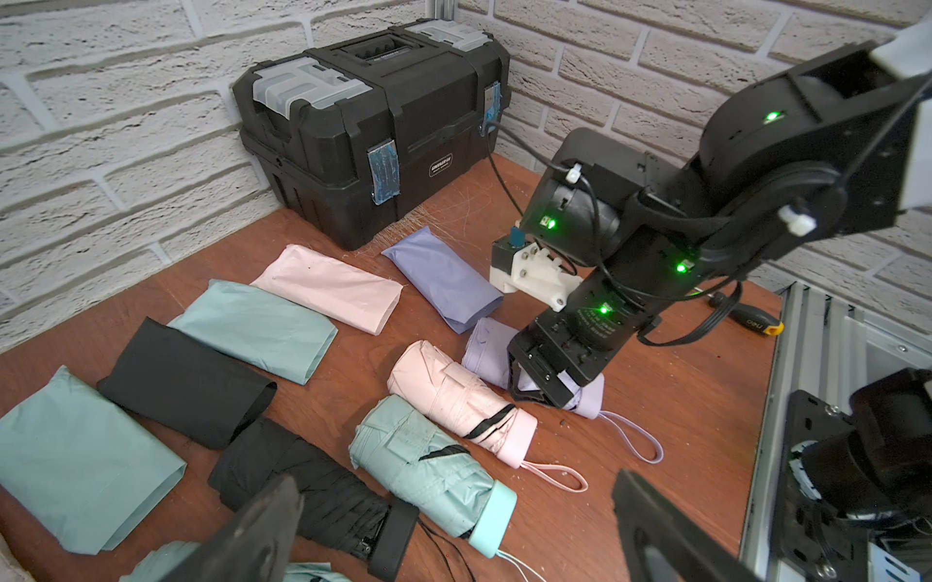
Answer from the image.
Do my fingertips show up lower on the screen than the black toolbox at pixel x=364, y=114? yes
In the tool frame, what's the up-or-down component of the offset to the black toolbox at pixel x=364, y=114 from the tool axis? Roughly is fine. up 0.10 m
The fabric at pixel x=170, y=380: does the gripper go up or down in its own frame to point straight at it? down
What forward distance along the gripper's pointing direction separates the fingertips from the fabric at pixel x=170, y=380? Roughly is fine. 0.20 m
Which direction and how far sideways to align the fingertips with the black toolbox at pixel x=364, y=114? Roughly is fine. left 0.11 m
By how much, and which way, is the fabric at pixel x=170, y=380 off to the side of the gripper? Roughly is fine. left 0.29 m
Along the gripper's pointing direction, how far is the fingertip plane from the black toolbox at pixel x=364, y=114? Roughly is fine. 0.37 m
